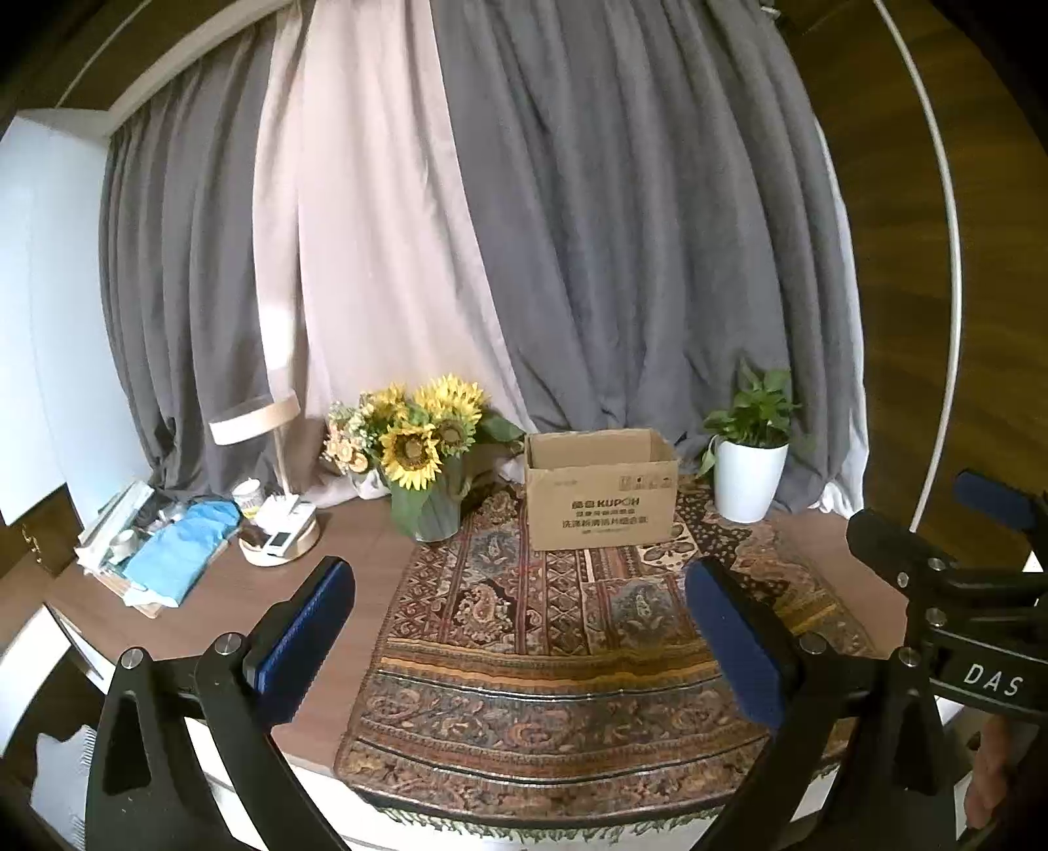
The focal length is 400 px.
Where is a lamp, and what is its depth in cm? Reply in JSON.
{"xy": [256, 417], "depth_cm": 53.9}
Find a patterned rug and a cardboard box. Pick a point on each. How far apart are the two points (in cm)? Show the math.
Patterned rug: at (532, 689), depth ≈ 39.0 cm
Cardboard box: at (598, 489), depth ≈ 57.9 cm
Offset across the image ≈ 23.1 cm
Depth offset = 57.9 − 39.0 = 18.9 cm
Straight-line distance = √(offset across the image² + depth offset²) = √(23.1² + 18.9²) = 29.8 cm
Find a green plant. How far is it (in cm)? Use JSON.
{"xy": [758, 417], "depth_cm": 59.0}
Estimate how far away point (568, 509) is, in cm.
59.5
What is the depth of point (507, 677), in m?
0.408
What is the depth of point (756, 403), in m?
0.561
